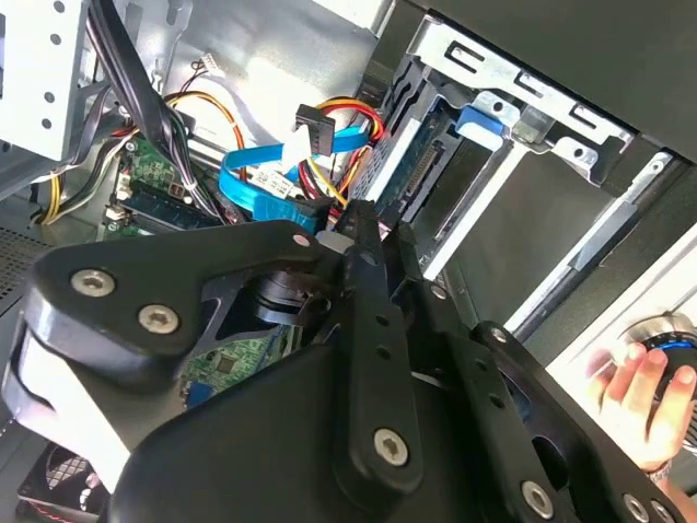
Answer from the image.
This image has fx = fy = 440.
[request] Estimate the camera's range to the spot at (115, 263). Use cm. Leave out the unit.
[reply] 7.4
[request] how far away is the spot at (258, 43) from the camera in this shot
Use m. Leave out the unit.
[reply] 0.282
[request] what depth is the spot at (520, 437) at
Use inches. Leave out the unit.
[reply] 3.1
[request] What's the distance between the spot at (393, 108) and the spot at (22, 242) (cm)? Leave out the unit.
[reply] 27.7
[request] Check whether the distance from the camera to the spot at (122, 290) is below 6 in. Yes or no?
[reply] Yes
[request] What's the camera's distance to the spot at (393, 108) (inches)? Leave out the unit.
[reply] 8.5
